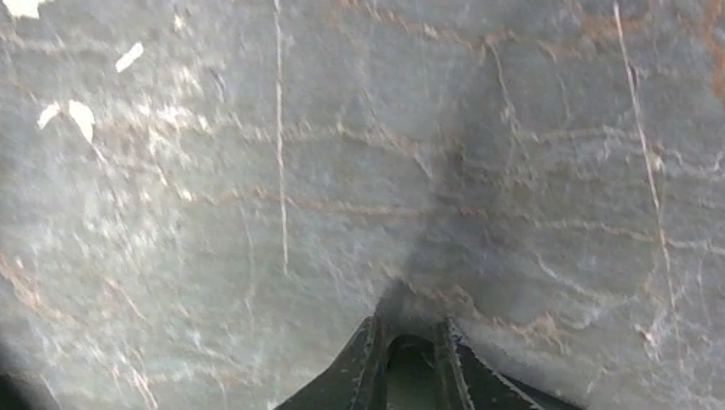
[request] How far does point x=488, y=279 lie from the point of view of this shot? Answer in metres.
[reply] 0.147
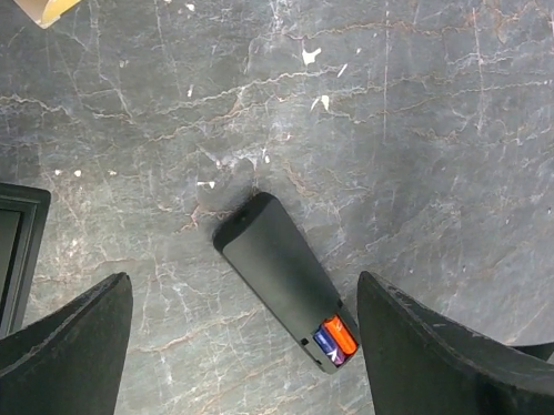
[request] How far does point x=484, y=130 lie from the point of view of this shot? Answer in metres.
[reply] 0.338
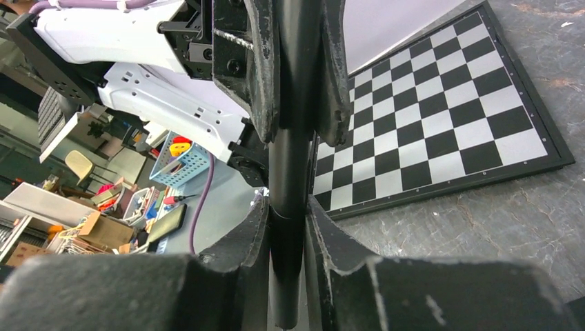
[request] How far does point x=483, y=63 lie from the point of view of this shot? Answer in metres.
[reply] 0.387
